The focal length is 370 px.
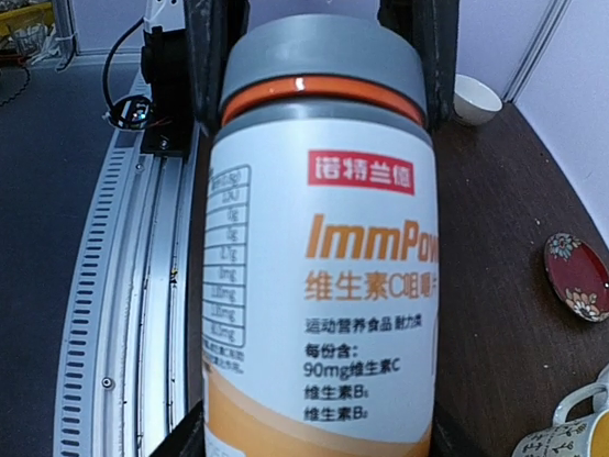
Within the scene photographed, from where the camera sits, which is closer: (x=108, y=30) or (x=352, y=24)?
(x=352, y=24)

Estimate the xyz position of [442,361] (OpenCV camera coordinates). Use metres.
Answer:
(0.148, 0.145, 0.368)

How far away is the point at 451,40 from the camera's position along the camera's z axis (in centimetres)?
8.0

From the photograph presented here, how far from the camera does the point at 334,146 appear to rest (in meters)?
0.06

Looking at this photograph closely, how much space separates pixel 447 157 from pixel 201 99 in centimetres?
57.1

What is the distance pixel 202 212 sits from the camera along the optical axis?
16.95 inches

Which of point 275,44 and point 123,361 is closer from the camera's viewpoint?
point 275,44

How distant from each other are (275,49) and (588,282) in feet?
1.99

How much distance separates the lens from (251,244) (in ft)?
0.21

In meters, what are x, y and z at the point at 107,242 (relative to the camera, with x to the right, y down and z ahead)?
(-0.221, 0.016, 0.379)

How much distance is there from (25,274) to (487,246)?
58.4 cm

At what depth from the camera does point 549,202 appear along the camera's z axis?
22.47 inches

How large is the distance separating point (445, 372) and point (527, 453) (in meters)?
0.13

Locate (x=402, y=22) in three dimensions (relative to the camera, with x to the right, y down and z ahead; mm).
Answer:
(34, -71, 112)

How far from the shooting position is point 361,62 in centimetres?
6.8

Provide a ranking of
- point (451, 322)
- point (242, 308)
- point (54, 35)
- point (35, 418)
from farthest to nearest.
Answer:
1. point (54, 35)
2. point (451, 322)
3. point (35, 418)
4. point (242, 308)

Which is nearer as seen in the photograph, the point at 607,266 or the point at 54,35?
the point at 607,266

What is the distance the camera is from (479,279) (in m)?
0.44

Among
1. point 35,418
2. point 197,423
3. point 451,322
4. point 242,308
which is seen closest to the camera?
point 242,308

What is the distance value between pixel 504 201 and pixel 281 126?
57.9 centimetres

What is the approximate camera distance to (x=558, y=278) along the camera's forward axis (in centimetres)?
45.8

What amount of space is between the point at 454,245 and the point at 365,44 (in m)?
0.45

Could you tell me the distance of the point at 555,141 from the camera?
684 millimetres
